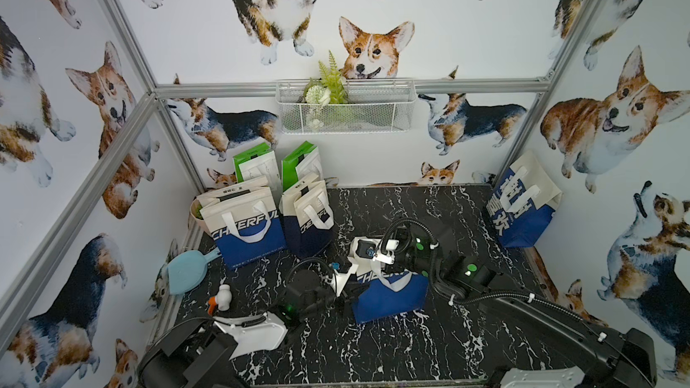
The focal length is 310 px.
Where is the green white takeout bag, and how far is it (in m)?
(258, 163), 0.966 m
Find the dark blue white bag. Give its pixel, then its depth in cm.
(308, 223), 90.1 cm
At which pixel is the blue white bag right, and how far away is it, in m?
(520, 197), 0.967 m
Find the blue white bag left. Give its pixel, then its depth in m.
(243, 220), 0.904 m
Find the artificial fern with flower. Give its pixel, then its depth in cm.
(318, 96), 84.4 cm
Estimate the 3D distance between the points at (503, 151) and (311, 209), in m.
0.78
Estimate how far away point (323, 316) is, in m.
0.91
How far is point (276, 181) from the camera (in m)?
1.04
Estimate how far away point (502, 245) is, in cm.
105.4
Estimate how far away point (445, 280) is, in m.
0.55
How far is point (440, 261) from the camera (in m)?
0.55
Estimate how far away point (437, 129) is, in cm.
109.0
